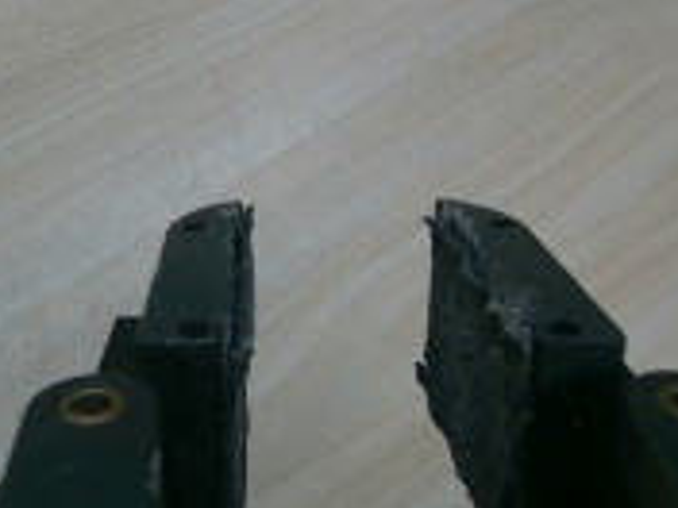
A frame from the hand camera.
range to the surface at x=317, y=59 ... 18.1 centimetres.
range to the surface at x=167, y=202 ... 15.7 centimetres.
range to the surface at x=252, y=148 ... 16.7 centimetres.
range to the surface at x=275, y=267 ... 15.8 centimetres.
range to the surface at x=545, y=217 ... 18.1 centimetres.
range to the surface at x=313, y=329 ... 15.5 centimetres.
